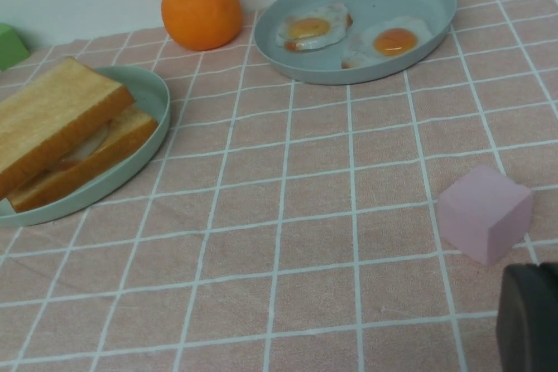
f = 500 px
1. What's the pink cube @ 485,209's width? Measure in cm. Just the number.
5.1
2. How much distance separates the camera from the pink cube @ 485,209? Measure in cm. Just the number.
25.6
